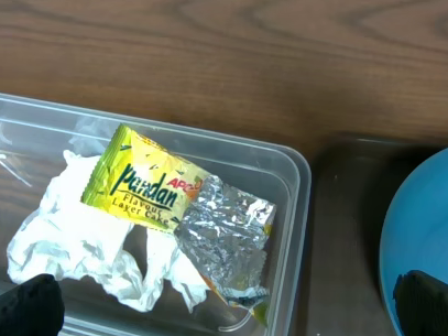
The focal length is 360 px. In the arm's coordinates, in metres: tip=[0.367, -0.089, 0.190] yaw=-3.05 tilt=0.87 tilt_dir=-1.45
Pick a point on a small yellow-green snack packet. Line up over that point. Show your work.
Small yellow-green snack packet: pixel (143, 186)
Spot straight below the gripper: (231, 308)
Gap right in the picture ≈ -0.058 m
Gap up in the picture ≈ 0.077 m
Picture right, in the arm's axes = (cos(yaw), sin(yaw)) = (cos(-3.05), sin(-3.05)) = (-0.996, -0.091)
Picture up, in the arm's axes = (-sin(yaw), cos(yaw)) = (0.091, -0.996)
Move = gap right · picture right + gap up · picture up = -0.058 · (-0.996, -0.091) + 0.077 · (0.091, -0.996) = (0.065, -0.071) m
Goal = tip + move = (0.367, -0.089) + (0.065, -0.071) = (0.432, -0.160) m
Distance to move = √(0.065² + (-0.071)²) = 0.096 m
Lined up before moving (within 0.02 m)? 0.096 ≥ 0.02, so no
